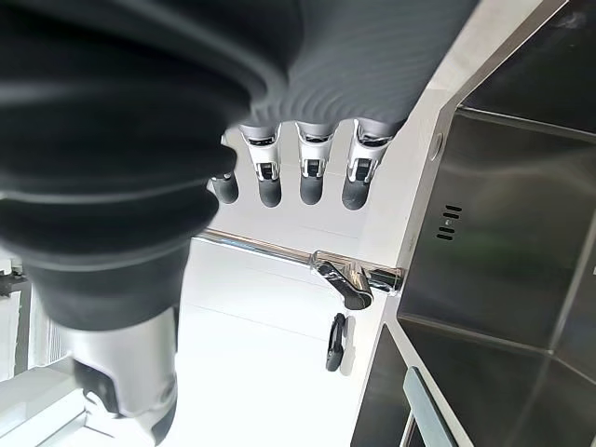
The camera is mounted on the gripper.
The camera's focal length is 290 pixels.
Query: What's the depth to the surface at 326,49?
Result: Approx. 6.0 cm.
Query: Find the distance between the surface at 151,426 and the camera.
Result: Approx. 7.5 cm.
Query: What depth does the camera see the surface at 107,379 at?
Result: Approx. 6.3 cm.
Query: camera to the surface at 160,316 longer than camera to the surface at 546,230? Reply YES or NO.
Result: NO.
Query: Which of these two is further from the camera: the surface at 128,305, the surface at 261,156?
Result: The surface at 261,156.
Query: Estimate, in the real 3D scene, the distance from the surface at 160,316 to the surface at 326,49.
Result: Approx. 6.7 cm.
